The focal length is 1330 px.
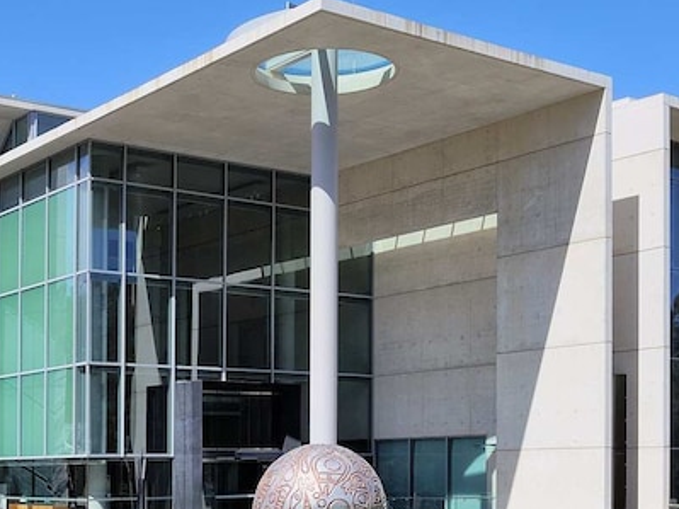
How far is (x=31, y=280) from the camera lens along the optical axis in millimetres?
32726

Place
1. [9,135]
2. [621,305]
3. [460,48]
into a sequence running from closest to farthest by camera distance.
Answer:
[460,48]
[621,305]
[9,135]

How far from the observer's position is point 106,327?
30509 millimetres

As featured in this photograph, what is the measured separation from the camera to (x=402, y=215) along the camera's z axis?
33901mm

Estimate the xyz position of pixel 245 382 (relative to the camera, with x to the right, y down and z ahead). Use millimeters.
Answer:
(-2286, 3124, 32358)

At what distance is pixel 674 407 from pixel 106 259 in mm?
13388

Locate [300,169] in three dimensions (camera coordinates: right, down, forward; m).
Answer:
(-1.02, -2.19, 34.38)

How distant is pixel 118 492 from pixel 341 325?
775 cm

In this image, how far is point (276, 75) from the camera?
90.9ft

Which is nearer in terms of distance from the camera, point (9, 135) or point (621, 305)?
point (621, 305)

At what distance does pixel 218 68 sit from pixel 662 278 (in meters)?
10.5

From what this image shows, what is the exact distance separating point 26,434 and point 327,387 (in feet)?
33.2

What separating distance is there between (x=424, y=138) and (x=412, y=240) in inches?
121

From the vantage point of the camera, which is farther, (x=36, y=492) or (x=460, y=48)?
(x=36, y=492)

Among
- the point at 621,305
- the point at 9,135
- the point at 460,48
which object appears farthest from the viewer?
the point at 9,135

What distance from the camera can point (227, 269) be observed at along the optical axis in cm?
3278

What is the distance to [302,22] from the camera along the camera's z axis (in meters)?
23.5

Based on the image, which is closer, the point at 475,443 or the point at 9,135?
the point at 475,443

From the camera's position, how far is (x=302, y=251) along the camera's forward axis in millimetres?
34379

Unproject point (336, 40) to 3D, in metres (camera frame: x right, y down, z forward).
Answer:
(-0.08, -3.87, 24.30)

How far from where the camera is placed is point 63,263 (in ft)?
103

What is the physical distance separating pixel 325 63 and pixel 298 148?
255 inches

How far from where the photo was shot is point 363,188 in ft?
115
